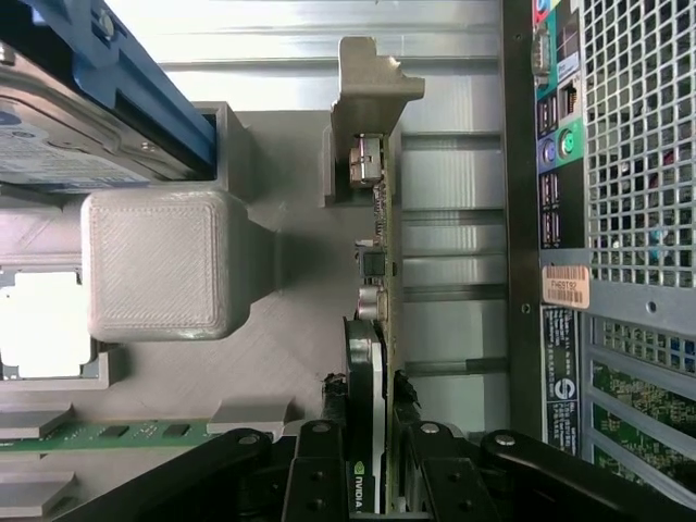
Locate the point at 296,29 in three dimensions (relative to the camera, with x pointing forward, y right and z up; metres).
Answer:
(0.222, -0.027, 0.123)

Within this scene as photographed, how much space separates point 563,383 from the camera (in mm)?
211

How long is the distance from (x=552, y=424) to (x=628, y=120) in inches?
5.72

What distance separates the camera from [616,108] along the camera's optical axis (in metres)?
0.154

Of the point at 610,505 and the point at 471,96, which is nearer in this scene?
the point at 610,505

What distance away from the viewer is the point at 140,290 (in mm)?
77

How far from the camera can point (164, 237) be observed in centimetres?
7.7

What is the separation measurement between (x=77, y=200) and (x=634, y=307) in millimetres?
247

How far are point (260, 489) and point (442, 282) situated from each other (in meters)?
0.154

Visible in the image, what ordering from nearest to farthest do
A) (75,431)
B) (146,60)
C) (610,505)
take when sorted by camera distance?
(610,505)
(146,60)
(75,431)

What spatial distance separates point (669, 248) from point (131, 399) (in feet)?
0.779

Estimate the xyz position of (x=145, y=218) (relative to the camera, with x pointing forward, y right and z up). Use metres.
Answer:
(0.077, -0.036, 0.009)

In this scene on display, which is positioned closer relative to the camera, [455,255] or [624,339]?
[624,339]

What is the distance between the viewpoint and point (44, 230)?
212 millimetres

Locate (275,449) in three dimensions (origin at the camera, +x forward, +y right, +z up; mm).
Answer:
(103, -17, -44)

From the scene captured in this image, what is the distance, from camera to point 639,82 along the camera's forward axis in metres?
0.140

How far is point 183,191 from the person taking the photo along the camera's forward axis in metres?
0.079

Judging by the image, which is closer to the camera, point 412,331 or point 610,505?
point 610,505

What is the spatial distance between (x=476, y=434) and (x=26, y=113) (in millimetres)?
231

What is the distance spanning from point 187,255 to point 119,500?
0.047 meters

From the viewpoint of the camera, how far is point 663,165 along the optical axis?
0.131 meters

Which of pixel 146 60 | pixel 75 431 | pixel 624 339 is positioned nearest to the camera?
pixel 146 60

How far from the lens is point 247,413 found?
0.678 feet
